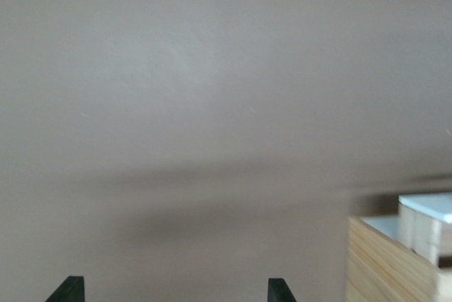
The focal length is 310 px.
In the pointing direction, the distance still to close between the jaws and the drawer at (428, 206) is 0.251 meters.
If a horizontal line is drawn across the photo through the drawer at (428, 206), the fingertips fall below it.
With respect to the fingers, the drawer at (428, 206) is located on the right.
